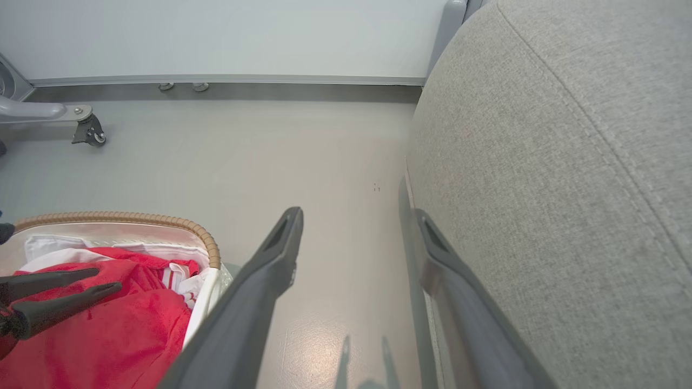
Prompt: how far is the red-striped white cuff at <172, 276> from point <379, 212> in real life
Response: roughly 12.8 in

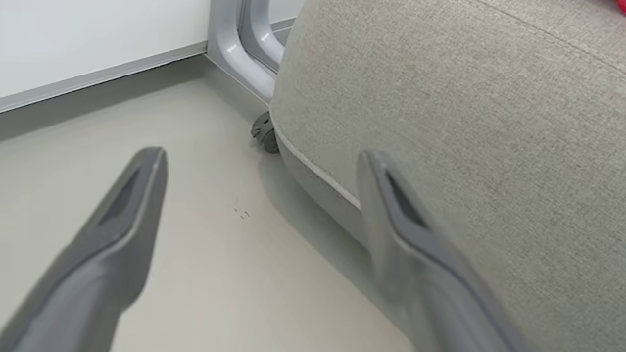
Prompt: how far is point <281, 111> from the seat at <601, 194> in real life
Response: roughly 11.6 in

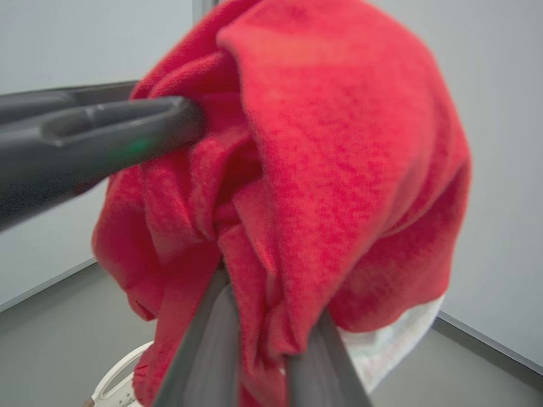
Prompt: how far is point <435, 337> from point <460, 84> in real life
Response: roughly 21.5 in

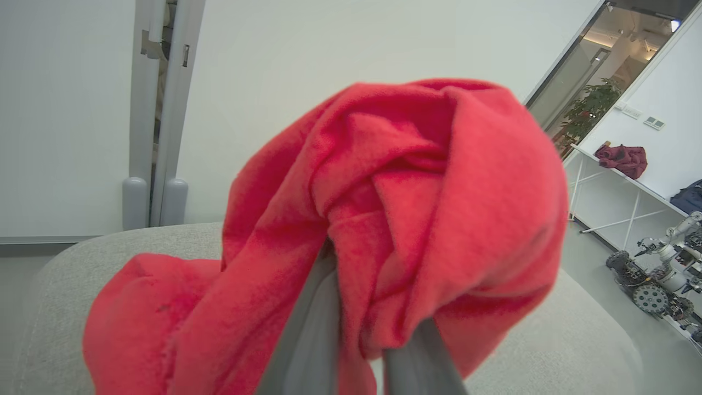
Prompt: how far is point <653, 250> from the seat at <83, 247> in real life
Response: roughly 146.6 in

